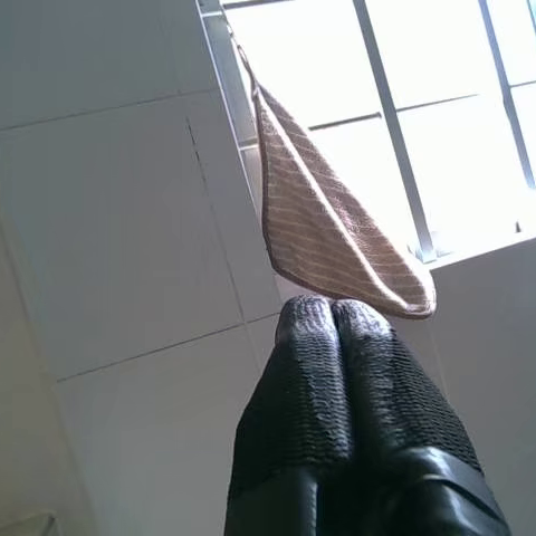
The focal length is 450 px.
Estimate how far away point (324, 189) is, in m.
0.506
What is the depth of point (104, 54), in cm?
44.4
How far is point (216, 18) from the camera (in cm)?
50.4
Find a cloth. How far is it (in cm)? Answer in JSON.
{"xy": [326, 219], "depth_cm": 47.5}
